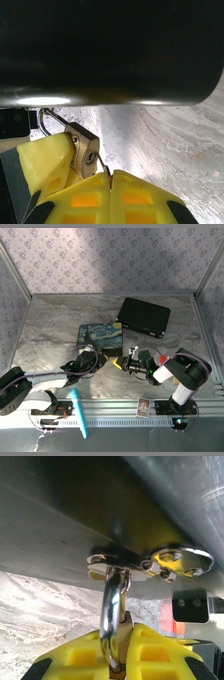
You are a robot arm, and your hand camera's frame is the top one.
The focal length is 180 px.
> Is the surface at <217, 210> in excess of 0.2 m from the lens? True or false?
false
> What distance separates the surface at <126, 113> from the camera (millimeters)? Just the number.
232
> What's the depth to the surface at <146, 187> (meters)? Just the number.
0.07
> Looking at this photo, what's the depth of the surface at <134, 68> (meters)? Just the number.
0.05
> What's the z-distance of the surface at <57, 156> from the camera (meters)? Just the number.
0.11
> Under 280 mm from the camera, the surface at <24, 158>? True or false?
true
